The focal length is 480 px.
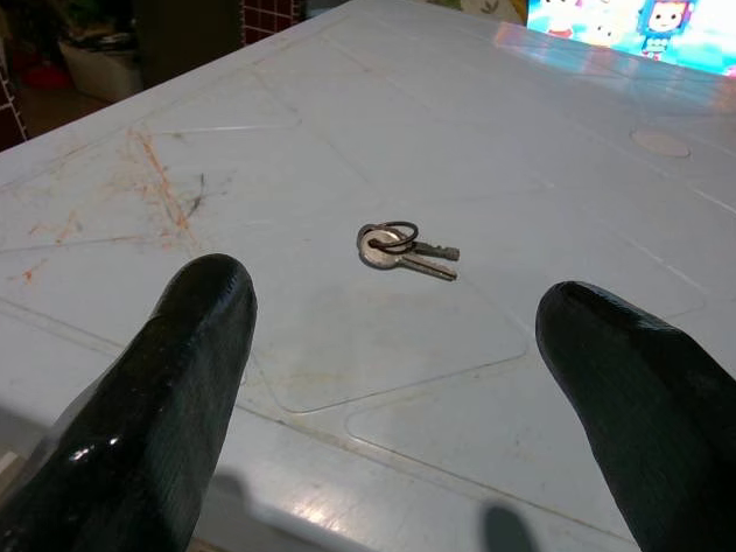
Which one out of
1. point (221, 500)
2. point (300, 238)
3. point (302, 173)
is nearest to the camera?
point (221, 500)

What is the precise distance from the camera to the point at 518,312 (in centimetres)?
21.1

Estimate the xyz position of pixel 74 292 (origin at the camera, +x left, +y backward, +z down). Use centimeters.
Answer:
(11.9, -19.0, 0.7)

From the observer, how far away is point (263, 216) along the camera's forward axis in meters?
0.242

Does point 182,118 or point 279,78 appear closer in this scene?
point 182,118

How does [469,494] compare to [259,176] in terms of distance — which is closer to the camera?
[469,494]

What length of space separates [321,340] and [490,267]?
96 millimetres

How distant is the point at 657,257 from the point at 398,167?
0.158 meters

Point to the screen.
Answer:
(614,20)

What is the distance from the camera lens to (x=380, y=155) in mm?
307

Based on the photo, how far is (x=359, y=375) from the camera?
0.176m

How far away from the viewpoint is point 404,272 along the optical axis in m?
0.221

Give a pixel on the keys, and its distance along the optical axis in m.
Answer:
(404,250), 0.231 m

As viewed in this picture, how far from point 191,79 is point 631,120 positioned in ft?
1.258

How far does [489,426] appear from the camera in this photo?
16.6cm

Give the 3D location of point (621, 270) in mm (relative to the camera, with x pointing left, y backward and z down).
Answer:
(-133, -245, -3)

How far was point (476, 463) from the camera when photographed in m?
0.155

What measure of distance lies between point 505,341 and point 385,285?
0.057m

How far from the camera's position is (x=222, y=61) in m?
0.403
